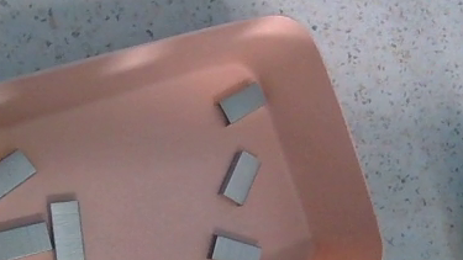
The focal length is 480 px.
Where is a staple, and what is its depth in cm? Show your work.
Location: (242, 171)
Edges: (230, 200), (250, 153)
Span in the image = sqrt((250 - 230)^2 + (200 - 153)^2) = 51 px
Actual span ≈ 2.6 cm
Distance from the camera = focal length * actual span / span in the image = 480 * 2.6 / 51 = 24.5 cm
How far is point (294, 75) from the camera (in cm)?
22.9
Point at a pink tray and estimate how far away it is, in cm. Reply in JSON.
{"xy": [122, 131], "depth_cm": 22.1}
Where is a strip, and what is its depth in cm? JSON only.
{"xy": [15, 168], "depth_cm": 19.8}
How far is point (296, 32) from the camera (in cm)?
21.4
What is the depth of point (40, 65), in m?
0.211
